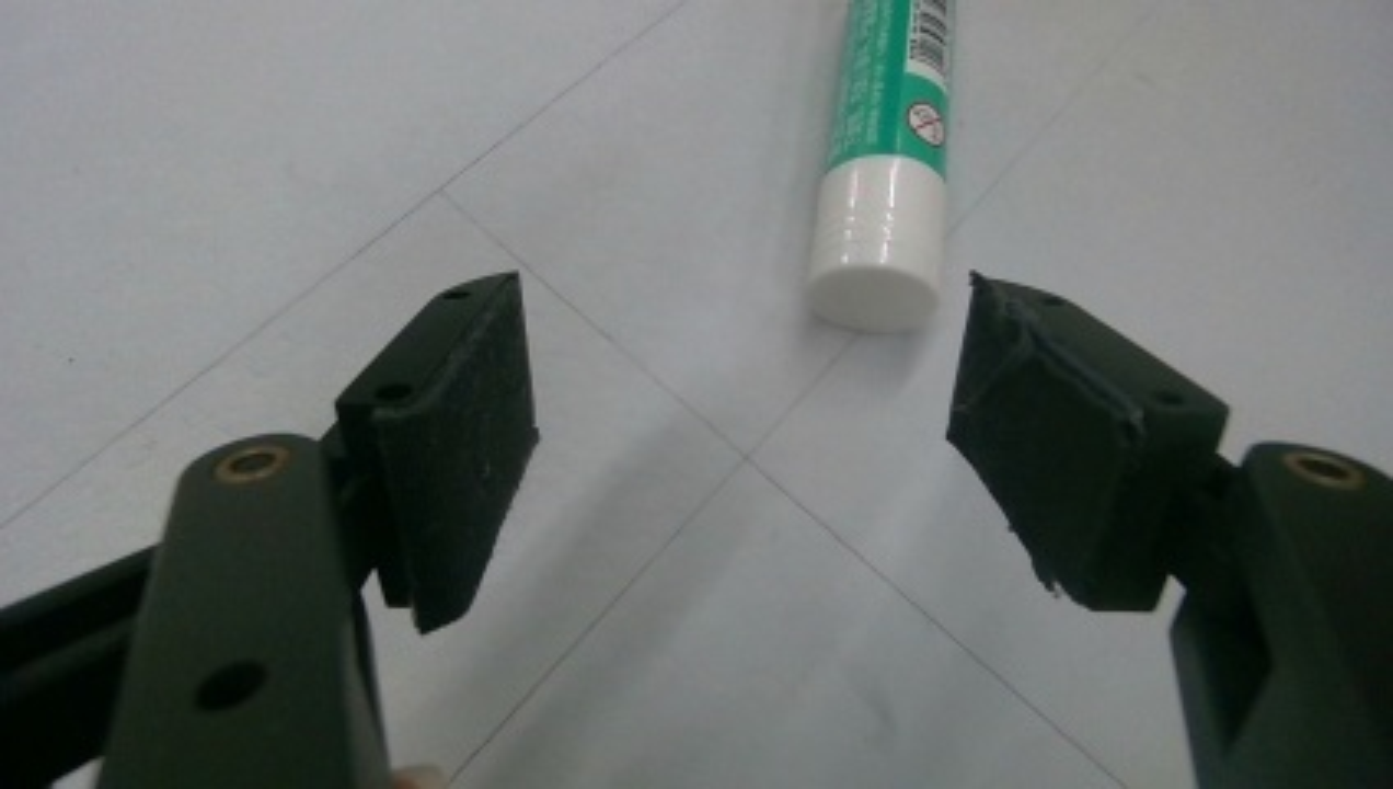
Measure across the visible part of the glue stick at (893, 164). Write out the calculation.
Physical span: about 2.3 cm
Edge pixels: (828, 158), (945, 169)
Span in the image = sqrt((945 - 828)^2 + (169 - 158)^2) = 118 px
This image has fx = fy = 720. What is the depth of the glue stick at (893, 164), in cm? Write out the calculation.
Distance from the camera = focal length * physical span / span in the image = 720 * 2.3 / 118 = 14.0 cm
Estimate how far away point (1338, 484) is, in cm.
6.9
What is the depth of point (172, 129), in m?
0.17
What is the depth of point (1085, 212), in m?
0.16
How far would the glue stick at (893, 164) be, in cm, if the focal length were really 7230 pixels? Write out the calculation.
Distance from the camera = focal length * physical span / span in the image = 7230 * 2.3 / 118 = 140.9 cm
